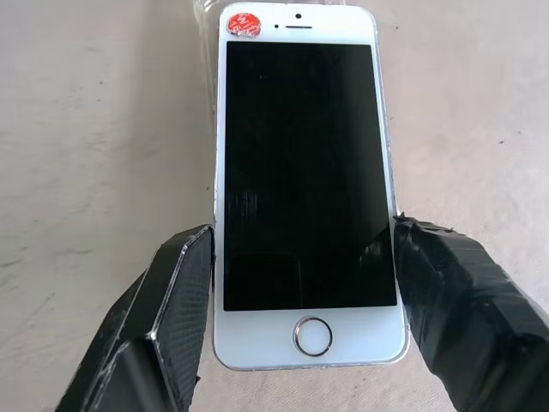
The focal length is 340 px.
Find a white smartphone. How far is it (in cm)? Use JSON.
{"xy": [307, 296], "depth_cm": 9.5}
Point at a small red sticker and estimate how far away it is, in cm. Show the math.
Position in the image: (244, 25)
Endpoints: (228, 24), (260, 24)
Apparent size = 260 - 228 = 32 px
True size: about 1.1 cm
Distance = focal length * true size / apparent size = 340 * 1.1 / 32 = 11.7 cm
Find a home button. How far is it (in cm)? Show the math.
Position in the image: (313, 336)
Endpoints: (293, 336), (332, 336)
Apparent size = 332 - 293 = 39 px
True size: about 1.1 cm
Distance = focal length * true size / apparent size = 340 * 1.1 / 39 = 9.6 cm
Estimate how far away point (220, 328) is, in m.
0.093
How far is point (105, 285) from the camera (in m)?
0.111
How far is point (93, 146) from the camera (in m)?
0.123
